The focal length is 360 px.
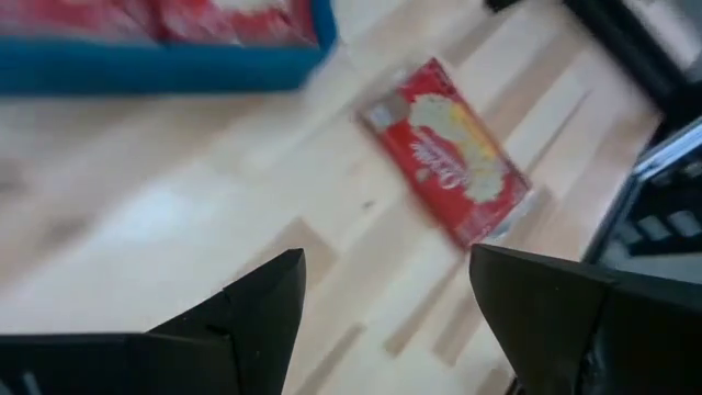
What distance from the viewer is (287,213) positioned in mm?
283

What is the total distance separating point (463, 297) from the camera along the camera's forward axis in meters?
0.32

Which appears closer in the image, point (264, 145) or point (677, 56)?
point (264, 145)

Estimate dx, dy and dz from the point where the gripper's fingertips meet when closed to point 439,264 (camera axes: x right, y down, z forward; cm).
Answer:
(6.6, 3.8, 20.9)

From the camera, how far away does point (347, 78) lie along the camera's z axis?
1.106 feet

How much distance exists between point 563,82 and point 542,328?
47.5 cm

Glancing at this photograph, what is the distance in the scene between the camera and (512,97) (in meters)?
0.41

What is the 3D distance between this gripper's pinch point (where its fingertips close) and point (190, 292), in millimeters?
186

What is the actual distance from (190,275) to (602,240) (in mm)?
424

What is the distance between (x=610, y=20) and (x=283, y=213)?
0.51 meters

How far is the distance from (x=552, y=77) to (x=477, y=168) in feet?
0.62

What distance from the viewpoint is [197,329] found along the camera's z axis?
0.06 metres

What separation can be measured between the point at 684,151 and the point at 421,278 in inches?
15.73

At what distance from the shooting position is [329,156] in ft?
1.01

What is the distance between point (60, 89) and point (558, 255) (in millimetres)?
449

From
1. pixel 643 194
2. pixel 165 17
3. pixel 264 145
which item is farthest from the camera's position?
pixel 643 194

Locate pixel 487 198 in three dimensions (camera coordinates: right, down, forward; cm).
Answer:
(13.4, -0.3, 35.6)

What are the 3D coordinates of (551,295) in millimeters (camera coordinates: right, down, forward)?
(37, 18, 67)

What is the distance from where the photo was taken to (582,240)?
0.39m

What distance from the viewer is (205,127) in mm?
279

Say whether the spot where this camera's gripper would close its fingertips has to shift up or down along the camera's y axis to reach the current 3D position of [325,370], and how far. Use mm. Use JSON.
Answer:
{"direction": "down", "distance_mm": 105}

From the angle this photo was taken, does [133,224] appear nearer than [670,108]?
Yes

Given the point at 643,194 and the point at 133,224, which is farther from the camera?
the point at 643,194

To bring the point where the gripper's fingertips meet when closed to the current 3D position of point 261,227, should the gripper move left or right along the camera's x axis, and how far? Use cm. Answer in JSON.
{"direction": "left", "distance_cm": 8.1}

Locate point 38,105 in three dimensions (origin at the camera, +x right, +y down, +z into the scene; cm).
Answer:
(-21.6, -6.5, 24.1)

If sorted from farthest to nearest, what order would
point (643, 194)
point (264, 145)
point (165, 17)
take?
point (643, 194) > point (264, 145) > point (165, 17)

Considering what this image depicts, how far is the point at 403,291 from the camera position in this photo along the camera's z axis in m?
0.30
